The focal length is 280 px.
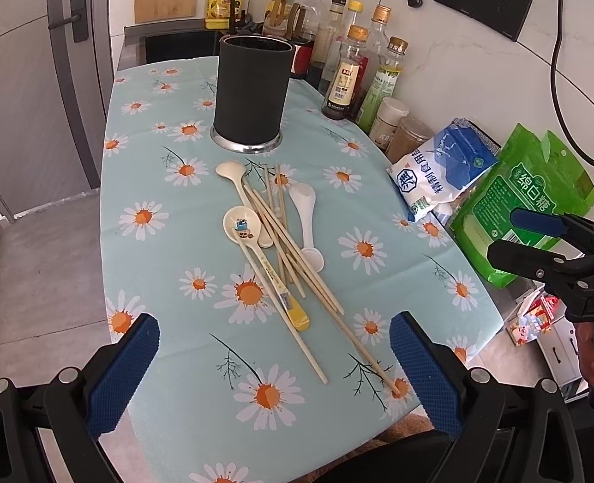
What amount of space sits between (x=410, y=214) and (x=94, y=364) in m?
0.420

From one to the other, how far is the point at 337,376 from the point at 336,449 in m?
0.074

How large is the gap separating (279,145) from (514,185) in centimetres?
36.8

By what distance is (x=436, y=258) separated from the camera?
1.218 feet

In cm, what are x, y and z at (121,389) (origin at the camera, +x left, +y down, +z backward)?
(5.6, 4.9, -7.0)

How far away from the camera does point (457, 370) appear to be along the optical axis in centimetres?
7.3

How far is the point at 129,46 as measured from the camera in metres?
0.692

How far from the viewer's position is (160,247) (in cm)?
29.1

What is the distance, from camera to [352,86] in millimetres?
486

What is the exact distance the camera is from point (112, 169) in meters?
0.342

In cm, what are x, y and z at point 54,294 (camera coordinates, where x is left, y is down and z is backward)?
(112.1, 25.5, -95.5)

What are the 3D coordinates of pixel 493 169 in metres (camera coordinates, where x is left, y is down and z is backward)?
(-0.288, -0.102, -0.333)

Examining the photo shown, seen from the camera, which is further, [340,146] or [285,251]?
[340,146]

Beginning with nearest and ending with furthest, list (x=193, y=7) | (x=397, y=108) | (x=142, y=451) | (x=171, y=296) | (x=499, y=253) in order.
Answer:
1. (x=499, y=253)
2. (x=142, y=451)
3. (x=171, y=296)
4. (x=397, y=108)
5. (x=193, y=7)

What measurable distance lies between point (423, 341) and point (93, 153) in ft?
5.209

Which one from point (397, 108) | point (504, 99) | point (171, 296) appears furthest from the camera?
point (397, 108)

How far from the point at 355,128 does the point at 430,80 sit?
18.3cm

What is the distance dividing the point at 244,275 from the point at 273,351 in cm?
8.7

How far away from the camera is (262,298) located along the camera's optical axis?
0.934ft

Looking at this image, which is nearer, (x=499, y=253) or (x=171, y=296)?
(x=499, y=253)

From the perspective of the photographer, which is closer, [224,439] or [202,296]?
[224,439]

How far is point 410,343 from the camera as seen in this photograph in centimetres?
9.6

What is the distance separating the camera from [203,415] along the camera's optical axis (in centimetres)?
20.3
